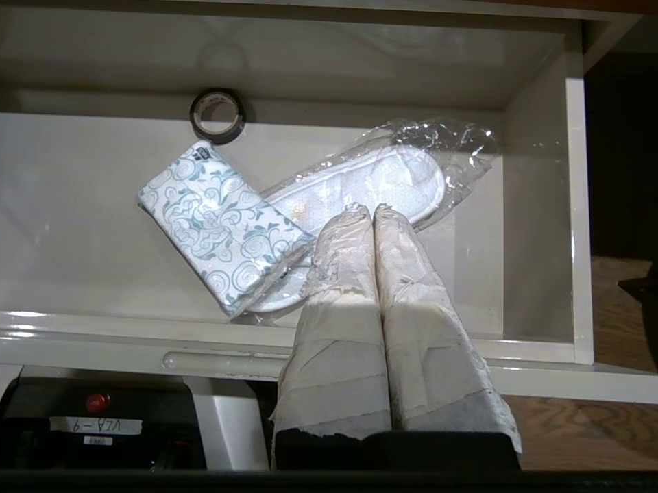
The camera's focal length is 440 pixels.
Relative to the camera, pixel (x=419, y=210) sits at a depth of 19 in.
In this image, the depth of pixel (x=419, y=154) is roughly 19 in.
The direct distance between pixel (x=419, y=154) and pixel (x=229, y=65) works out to 9 in.
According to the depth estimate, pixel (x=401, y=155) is 19 in from the camera.
